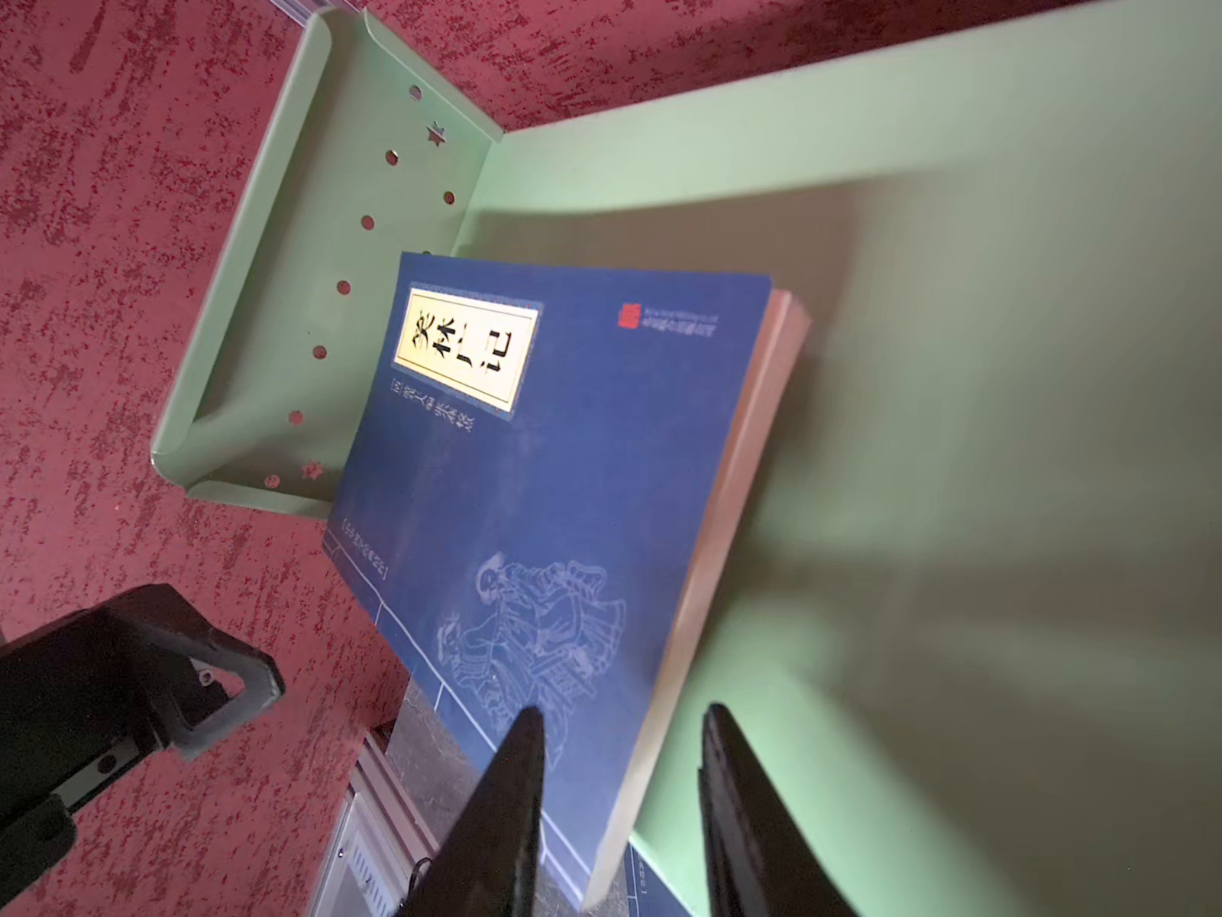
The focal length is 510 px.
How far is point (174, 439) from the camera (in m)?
0.20
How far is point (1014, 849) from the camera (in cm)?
8.5
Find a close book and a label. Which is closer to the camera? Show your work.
Close book: at (573, 399), depth ≈ 14.1 cm
Label: at (467, 338), depth ≈ 18.4 cm
Depths: 14.1 < 18.4
Closer to the camera: close book
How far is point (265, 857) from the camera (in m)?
0.64
